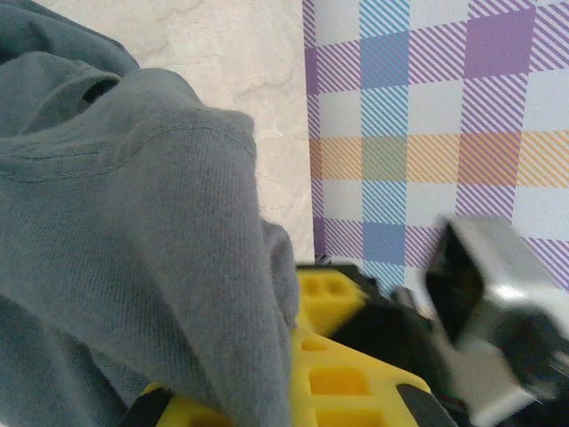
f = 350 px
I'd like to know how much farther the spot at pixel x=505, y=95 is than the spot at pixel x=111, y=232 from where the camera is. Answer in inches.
about 18.5 inches
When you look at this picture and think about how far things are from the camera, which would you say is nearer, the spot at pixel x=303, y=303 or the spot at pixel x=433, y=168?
the spot at pixel x=303, y=303
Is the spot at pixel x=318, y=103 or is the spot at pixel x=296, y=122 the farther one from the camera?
the spot at pixel x=318, y=103
